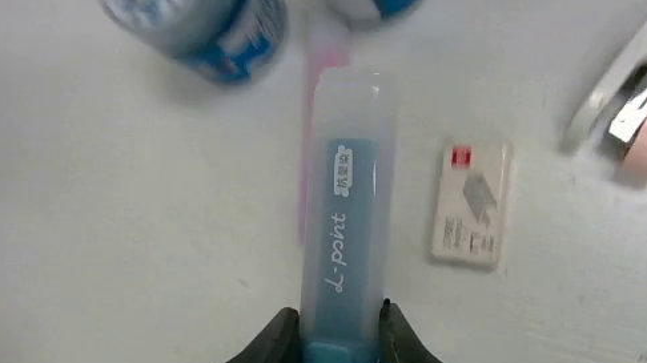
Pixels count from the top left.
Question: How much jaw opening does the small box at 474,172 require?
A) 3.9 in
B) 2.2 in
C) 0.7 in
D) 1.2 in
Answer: D) 1.2 in

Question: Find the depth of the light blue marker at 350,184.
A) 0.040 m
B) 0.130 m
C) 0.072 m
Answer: B) 0.130 m

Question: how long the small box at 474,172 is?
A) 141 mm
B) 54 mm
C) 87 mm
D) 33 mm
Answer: B) 54 mm

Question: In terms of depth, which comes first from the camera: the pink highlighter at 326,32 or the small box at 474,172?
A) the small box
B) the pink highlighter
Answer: A) the small box

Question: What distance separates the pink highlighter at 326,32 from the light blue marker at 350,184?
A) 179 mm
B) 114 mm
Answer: A) 179 mm

